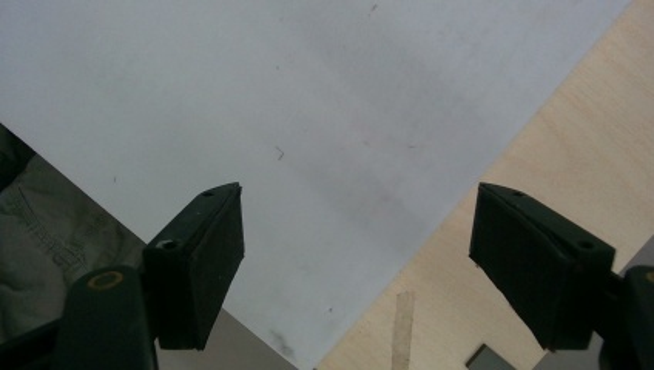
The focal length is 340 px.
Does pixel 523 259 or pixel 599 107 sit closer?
pixel 523 259

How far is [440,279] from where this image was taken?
0.758 ft

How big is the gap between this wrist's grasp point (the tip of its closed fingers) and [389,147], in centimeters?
10.4

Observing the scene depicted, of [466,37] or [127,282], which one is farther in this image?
[466,37]

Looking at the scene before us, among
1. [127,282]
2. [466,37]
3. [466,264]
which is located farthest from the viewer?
[466,264]

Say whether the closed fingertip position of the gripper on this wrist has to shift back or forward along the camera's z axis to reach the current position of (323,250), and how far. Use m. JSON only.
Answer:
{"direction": "forward", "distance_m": 0.100}

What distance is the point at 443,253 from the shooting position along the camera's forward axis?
23.0cm

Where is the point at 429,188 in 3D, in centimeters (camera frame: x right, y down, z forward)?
(6.4, 0.3, 20.7)

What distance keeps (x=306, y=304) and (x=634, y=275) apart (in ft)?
0.582

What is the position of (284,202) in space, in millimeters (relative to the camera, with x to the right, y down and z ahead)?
(-26, 11, 211)

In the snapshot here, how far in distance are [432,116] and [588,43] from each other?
0.102m

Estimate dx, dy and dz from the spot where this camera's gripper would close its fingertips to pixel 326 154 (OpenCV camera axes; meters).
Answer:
(-0.009, -0.025, 0.097)

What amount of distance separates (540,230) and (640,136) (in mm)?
221

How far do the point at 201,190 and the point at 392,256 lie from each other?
0.128 metres

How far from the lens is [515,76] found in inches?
7.95

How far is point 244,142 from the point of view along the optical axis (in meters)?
0.211

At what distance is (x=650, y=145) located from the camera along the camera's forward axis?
220 millimetres

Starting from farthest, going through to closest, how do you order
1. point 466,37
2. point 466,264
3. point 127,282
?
point 466,264
point 466,37
point 127,282

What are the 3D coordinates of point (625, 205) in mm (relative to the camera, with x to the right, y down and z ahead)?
(200, 14, 223)

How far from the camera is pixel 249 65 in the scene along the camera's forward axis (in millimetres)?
209

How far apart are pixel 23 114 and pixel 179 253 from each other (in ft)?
0.768

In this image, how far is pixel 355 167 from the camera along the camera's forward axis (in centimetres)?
20.9

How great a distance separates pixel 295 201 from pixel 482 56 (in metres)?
0.144

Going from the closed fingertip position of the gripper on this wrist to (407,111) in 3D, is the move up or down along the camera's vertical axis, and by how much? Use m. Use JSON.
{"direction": "up", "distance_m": 0.051}

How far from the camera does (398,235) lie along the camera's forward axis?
21.0 centimetres

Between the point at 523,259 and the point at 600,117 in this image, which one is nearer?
the point at 523,259

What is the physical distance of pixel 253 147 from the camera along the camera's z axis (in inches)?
8.29
